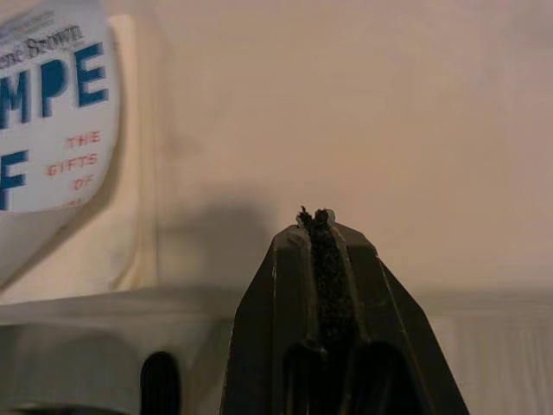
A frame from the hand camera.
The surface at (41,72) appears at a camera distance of 0.234 metres.
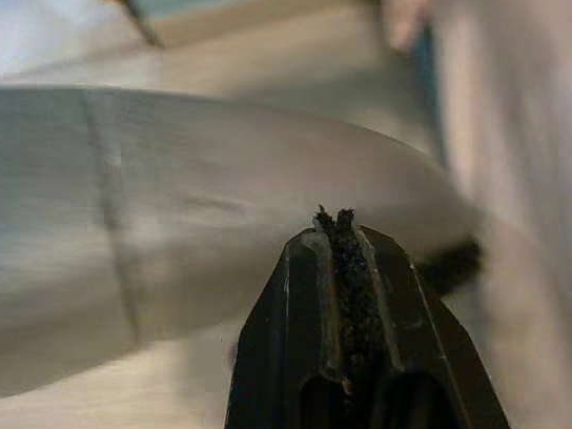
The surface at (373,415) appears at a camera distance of 0.062 metres.
